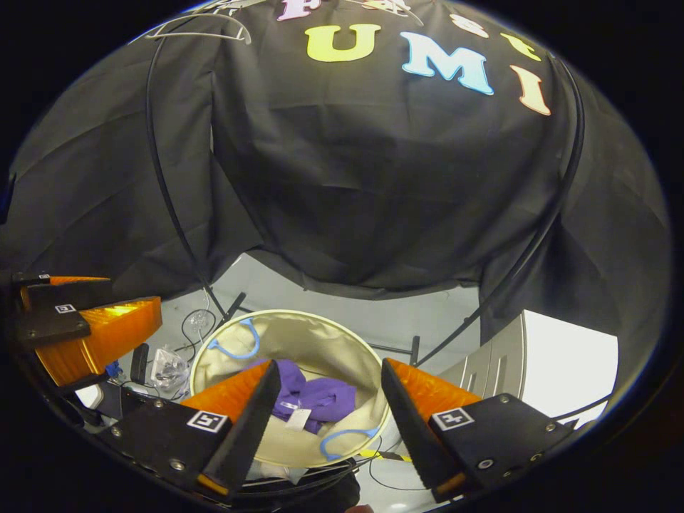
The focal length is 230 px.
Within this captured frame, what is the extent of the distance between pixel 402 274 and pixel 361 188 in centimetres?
57.0

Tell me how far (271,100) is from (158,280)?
1.17m

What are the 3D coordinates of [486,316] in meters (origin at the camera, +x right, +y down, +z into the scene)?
(0.926, 0.423, 1.200)

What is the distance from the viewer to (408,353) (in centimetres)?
117.3

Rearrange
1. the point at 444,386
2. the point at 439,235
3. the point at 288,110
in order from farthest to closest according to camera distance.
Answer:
the point at 439,235 > the point at 288,110 > the point at 444,386

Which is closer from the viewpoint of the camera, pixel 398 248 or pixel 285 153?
pixel 285 153

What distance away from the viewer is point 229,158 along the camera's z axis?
72.3cm

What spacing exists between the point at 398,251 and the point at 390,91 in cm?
75.5

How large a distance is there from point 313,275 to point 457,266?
0.76 m

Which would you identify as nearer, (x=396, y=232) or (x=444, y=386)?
(x=444, y=386)

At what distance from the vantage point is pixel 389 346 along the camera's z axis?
4.026 ft

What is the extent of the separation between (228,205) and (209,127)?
39.9 cm

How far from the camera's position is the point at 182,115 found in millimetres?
588

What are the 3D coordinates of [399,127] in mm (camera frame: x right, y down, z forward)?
(188, -467, 608)

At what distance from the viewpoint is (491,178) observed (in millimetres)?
702

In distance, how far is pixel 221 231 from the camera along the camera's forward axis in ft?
3.15

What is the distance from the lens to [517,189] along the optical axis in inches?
28.83

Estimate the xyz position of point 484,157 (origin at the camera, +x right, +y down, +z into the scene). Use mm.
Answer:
(524, -408, 642)

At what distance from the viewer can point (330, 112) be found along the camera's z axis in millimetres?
601

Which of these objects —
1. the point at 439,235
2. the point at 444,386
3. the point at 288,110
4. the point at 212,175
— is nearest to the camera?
the point at 444,386

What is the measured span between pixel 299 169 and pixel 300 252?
1.361 feet

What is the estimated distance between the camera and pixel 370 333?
1281mm
